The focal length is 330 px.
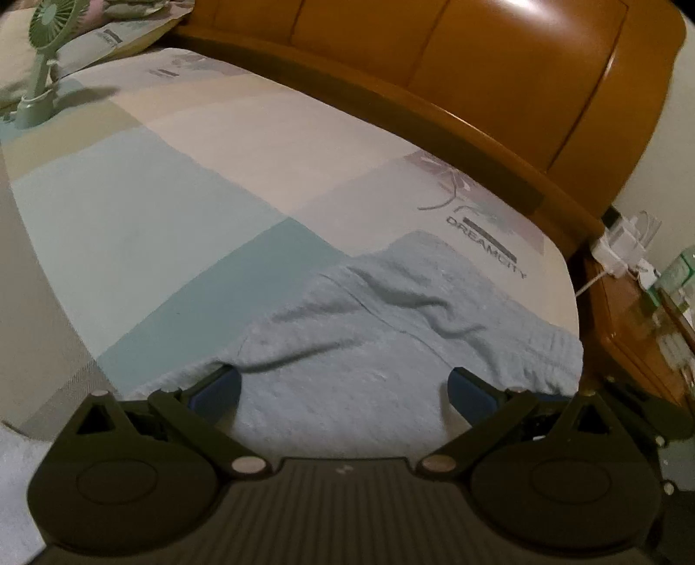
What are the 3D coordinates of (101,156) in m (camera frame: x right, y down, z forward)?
(-0.237, -0.133, 0.228)

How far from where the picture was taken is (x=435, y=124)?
43.3 cm

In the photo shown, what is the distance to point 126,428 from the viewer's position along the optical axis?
0.063 metres

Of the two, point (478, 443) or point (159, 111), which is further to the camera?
point (159, 111)

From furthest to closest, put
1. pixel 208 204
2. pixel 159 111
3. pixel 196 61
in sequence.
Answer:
1. pixel 196 61
2. pixel 159 111
3. pixel 208 204

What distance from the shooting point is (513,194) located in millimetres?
439

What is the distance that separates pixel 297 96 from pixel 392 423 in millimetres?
526

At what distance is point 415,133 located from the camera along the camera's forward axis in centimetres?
46.0

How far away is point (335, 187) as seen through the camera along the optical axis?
297mm

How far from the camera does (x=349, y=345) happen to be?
0.523 ft

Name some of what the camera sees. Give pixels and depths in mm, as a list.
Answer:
- wooden headboard [478, 65]: 372 mm
- patchwork bedsheet [174, 226]: 203 mm

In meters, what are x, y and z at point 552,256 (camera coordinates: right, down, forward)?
(0.288, -0.051, 0.379)

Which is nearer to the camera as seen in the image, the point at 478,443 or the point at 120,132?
the point at 478,443

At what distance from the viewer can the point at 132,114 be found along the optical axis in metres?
0.294

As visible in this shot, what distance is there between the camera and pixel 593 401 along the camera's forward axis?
7.0cm

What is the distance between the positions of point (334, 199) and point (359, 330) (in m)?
0.158

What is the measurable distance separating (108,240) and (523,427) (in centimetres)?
24.6

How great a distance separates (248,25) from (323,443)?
2.454ft
